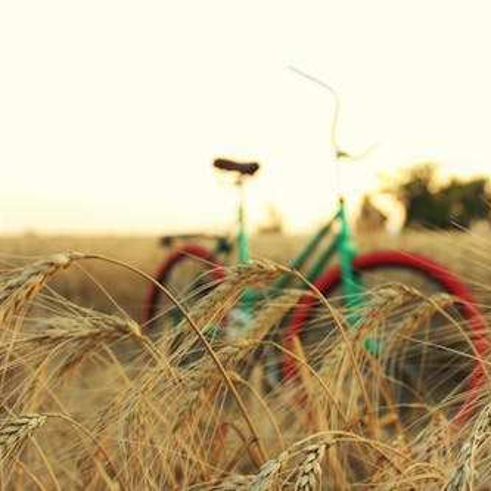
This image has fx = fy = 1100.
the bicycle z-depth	12 ft
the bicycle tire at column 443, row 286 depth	12 ft
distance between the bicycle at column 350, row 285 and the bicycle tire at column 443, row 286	1 ft
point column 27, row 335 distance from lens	7 ft
